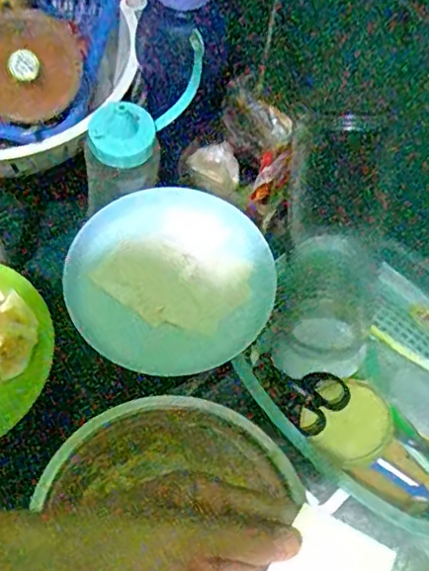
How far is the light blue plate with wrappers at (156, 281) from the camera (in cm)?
51.9
